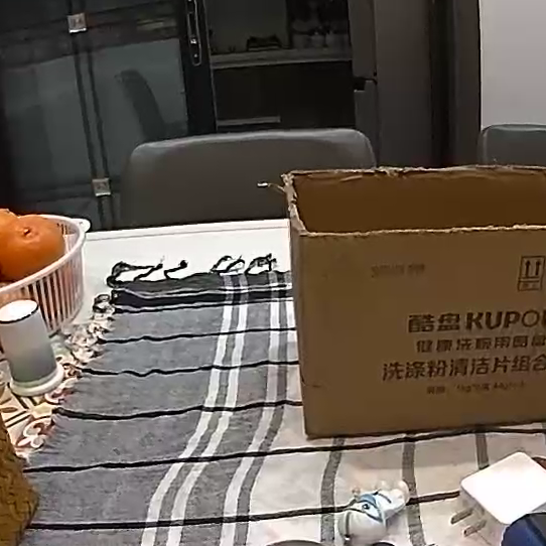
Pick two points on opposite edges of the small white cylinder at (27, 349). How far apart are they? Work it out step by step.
Real size ≈ 8.2 cm
Edges: (11, 301), (42, 393)
Size in pixels = √((42 − 11)² + (393 − 301)²) = 97 px
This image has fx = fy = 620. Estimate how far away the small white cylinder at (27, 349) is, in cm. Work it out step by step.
Depth = focal length × real size / size in pixels = 620 × 8.2 / 97 = 52.4 cm
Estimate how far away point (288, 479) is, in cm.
39.2
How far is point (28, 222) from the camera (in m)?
0.560
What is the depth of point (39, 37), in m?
1.559
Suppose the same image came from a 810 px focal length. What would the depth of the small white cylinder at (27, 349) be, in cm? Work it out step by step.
Depth = focal length × real size / size in pixels = 810 × 8.2 / 97 = 68.5 cm
